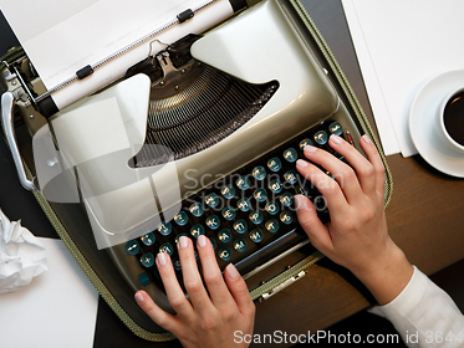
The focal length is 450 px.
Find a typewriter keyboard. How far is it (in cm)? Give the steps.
Location: (243, 210)
Edges: (141, 275), (342, 136)
Span in the image = √((342 − 141)² + (275 − 136)²) = 244 px
Actual span ≈ 24.6 cm
Distance from the camera = focal length × actual span ÷ span in the image = 450 × 24.6 ÷ 244 = 45.4 cm
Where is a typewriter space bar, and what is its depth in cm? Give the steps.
Location: (271, 254)
Edges: (239, 271), (304, 235)
Span in the image = √((304 − 239)² + (271 − 235)²) = 74 px
Actual span ≈ 7.6 cm
Distance from the camera = focal length × actual span ÷ span in the image = 450 × 7.6 ÷ 74 = 46.2 cm
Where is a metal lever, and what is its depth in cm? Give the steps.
Location: (13, 139)
Edges: (3, 93), (27, 189)
Span in the image = √((27 − 3)² + (189 − 93)²) = 99 px
Actual span ≈ 8.6 cm
Distance from the camera = focal length × actual span ÷ span in the image = 450 × 8.6 ÷ 99 = 39.1 cm
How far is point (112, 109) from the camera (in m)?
0.393
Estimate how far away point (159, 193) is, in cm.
39.8
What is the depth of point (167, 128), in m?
0.434
